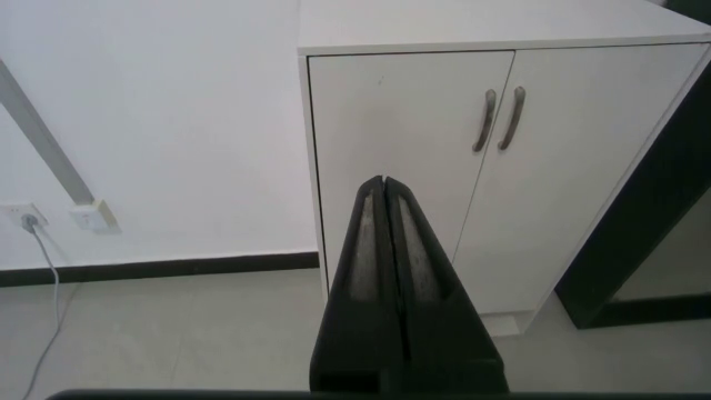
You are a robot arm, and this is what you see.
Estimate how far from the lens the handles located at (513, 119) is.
Roughly 46.6 centimeters.

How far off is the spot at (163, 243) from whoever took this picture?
Roughly 96.1 centimeters.

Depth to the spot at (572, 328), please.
Roughly 95.8 centimeters.

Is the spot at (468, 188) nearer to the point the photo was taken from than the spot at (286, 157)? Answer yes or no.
Yes.

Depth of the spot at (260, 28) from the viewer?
Roughly 62.5 centimeters.

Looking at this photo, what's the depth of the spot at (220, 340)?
Roughly 91.7 centimeters.

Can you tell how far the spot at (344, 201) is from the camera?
Roughly 53.5 centimeters.

